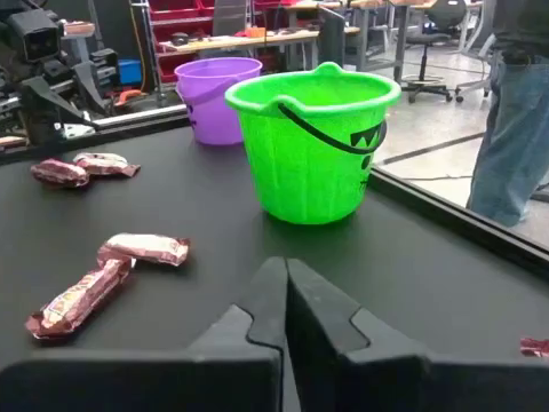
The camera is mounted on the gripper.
Estimate how far from the lens the surface at [190, 310] is.
294 mm
Estimate how far from the lens the surface at [17, 207] is.
460 mm
Estimate how far from the lens the surface at [222, 127] is.
610 mm
Estimate how far from the lens the surface at [429, 25] is.
4325 mm
Estimate how far from the lens the surface at [36, 182] is.
527 mm
Estimate how far from the lens the surface at [407, 160] is.
2728 mm
At what distance from the camera does the surface at [225, 184] appear?
495 mm
